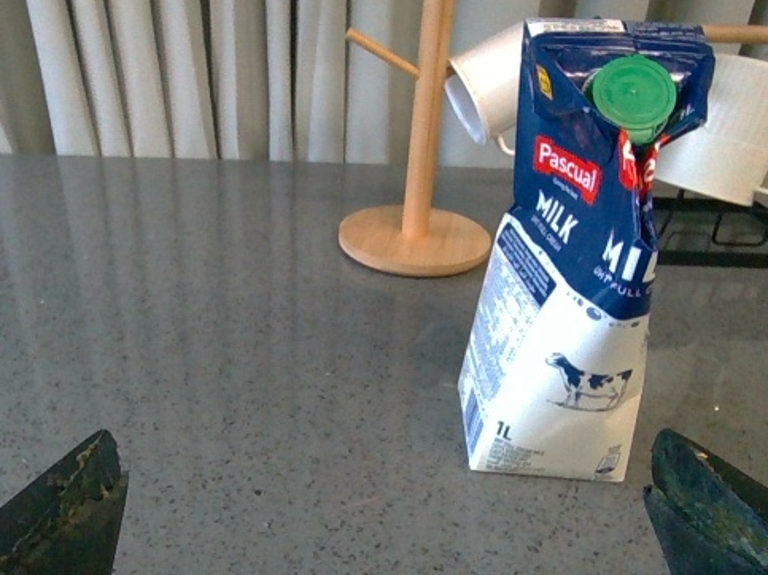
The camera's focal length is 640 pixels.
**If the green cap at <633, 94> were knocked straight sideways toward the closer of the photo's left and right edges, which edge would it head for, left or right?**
Right

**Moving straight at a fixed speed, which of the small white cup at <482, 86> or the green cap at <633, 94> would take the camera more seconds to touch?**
The small white cup

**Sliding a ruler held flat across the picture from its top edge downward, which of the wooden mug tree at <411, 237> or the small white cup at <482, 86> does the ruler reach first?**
The small white cup

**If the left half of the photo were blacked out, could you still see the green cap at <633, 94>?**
Yes

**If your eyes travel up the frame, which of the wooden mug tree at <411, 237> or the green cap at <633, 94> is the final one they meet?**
The green cap

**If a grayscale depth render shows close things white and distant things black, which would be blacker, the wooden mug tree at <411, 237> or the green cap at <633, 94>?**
The wooden mug tree

